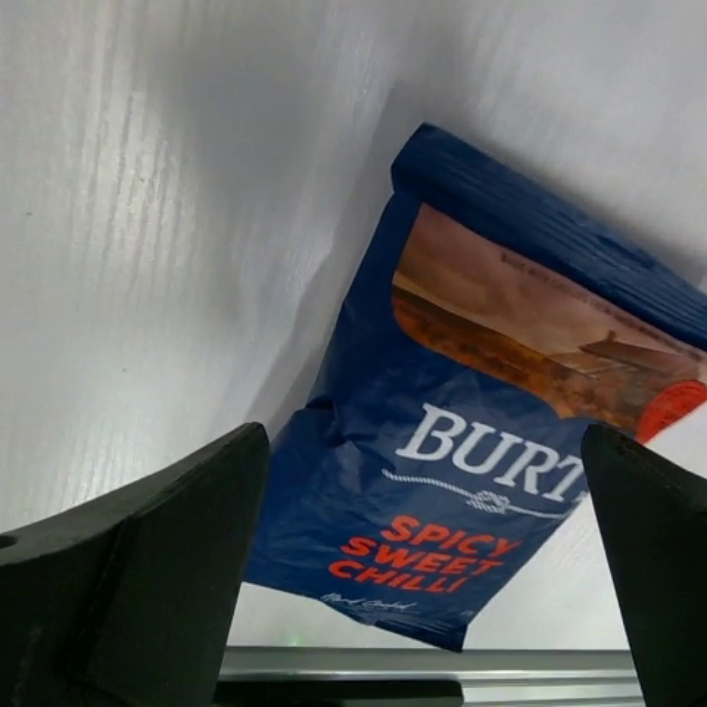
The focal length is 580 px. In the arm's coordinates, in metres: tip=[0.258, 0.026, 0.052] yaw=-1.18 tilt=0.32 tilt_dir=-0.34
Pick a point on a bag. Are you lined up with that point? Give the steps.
Bag: at (501, 323)
Spot straight below the gripper: (424, 416)
Error right in the image ≈ 0.021 m
Error up in the image ≈ 0.024 m
Image right, in the arm's axes = (cos(yaw), sin(yaw)) = (cos(-1.18), sin(-1.18)) = (0.381, -0.925)
Image up, in the arm's axes = (-sin(yaw), cos(yaw)) = (0.925, 0.381)
Move = error right × image right + error up × image up = 0.021 × (0.381, -0.925) + 0.024 × (0.925, 0.381) = (0.030, -0.010) m
Target = tip + move = (0.258, 0.026) + (0.030, -0.010) = (0.288, 0.016) m
Distance to move = √(0.030² + (-0.010)²) = 0.032 m
Lined up (within 0.02 m)? 0.032 ≥ 0.02, so no
